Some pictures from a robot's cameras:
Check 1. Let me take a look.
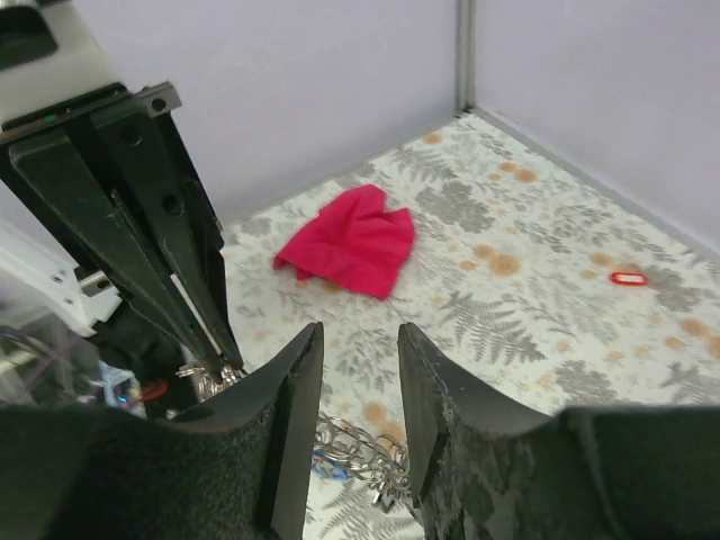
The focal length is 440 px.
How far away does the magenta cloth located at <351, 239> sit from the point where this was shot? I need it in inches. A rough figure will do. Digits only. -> 27
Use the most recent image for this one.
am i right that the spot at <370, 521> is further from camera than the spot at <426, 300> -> No.
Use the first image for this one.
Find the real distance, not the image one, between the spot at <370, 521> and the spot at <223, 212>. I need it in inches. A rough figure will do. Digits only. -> 25
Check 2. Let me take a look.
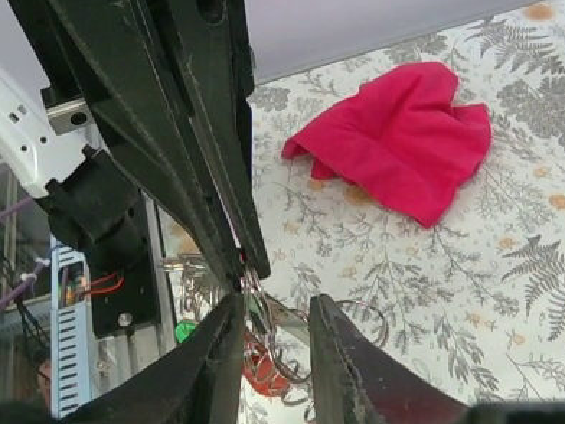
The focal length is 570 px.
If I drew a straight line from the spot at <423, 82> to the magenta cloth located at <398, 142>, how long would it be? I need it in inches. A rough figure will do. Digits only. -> 3
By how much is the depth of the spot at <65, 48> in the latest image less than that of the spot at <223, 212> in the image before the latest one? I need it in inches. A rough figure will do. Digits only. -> 28
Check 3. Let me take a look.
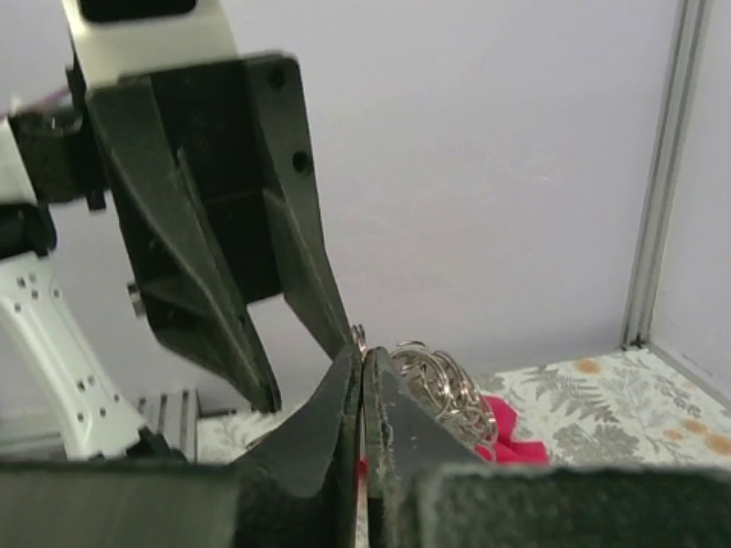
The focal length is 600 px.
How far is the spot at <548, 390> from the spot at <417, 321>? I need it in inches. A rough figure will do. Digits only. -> 8
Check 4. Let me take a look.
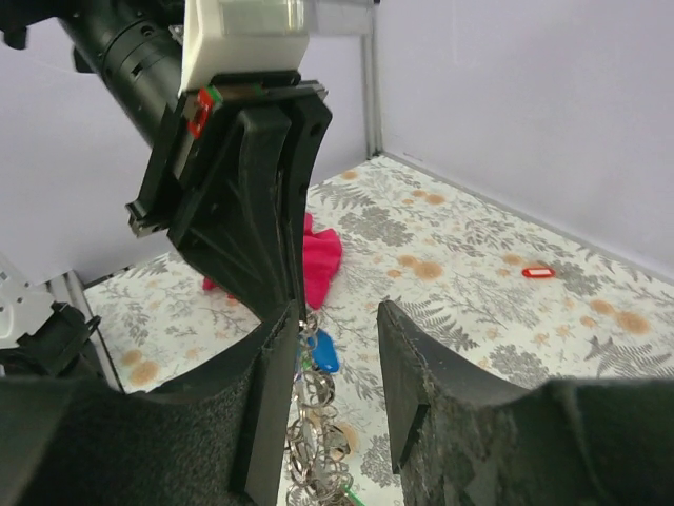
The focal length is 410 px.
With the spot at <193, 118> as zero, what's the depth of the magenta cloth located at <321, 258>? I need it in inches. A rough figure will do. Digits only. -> 20
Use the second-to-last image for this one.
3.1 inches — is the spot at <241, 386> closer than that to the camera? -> No.
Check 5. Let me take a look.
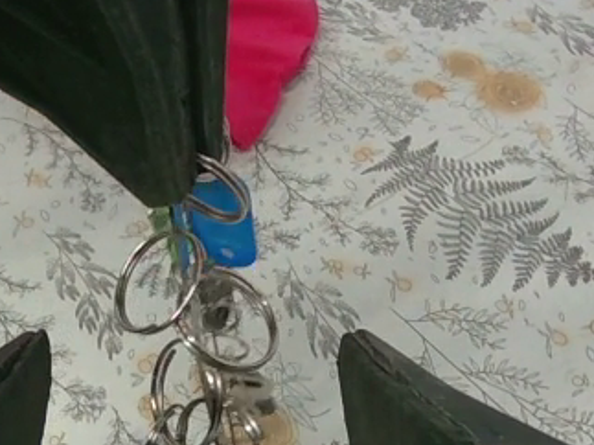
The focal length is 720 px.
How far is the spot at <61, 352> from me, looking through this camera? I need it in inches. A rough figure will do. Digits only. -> 16
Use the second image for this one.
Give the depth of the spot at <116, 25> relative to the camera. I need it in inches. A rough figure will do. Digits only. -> 6
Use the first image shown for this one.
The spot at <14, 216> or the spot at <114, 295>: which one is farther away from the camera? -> spot at <14, 216>
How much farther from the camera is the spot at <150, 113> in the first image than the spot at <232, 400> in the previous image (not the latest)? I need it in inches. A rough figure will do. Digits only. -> 5
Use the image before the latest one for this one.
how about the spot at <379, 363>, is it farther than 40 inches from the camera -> No.
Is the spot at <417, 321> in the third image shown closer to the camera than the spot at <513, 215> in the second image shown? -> No.
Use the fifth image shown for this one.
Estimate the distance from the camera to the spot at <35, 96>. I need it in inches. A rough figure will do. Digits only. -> 5
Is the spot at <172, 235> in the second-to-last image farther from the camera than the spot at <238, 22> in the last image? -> No.
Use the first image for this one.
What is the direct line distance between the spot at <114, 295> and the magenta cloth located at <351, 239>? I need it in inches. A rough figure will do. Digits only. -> 13
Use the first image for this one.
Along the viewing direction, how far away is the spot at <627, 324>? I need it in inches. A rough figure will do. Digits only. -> 23
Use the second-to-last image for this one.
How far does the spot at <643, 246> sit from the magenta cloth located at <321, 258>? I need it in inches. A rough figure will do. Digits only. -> 20
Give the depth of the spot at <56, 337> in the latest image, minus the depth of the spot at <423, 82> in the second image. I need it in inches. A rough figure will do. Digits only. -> -9
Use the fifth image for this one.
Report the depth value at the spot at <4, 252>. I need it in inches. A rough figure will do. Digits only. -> 18
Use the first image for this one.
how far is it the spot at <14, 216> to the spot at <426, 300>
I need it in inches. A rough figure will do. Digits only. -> 26
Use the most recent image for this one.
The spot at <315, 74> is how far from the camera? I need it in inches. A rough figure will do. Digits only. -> 22
